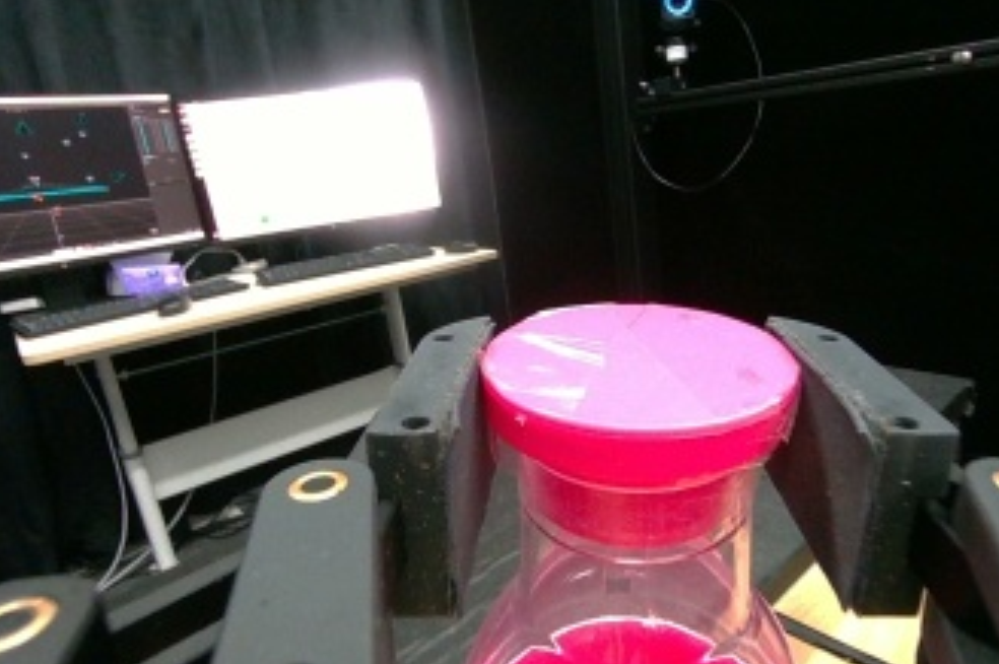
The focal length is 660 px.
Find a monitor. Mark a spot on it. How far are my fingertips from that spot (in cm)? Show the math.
Where the fingertips would meet: pixel (620, 379), depth ≈ 11.4 cm
Monitor: pixel (53, 175), depth ≈ 142.0 cm
Forward = object depth − fingertip depth = 142.0 − 11.4 = 130.6 cm
Right of the fingertips ≈ -111.6 cm
Down from the fingertips ≈ -35.6 cm
Distance = √(forward² + right² + down²) = √(130.6² + (-111.6)² + (-35.6)²) = 175.4 cm
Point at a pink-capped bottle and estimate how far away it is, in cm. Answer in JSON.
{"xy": [641, 391], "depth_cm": 8.0}
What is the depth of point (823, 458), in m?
0.084
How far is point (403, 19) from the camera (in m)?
2.045
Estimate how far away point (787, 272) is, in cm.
134.5
